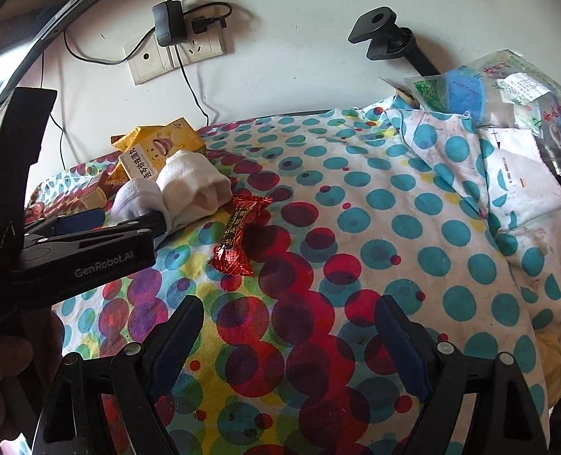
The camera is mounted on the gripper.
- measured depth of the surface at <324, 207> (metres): 0.190
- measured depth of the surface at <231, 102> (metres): 0.356
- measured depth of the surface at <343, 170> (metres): 0.221
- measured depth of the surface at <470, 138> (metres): 0.159
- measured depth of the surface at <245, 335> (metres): 0.127
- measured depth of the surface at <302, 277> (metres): 0.148
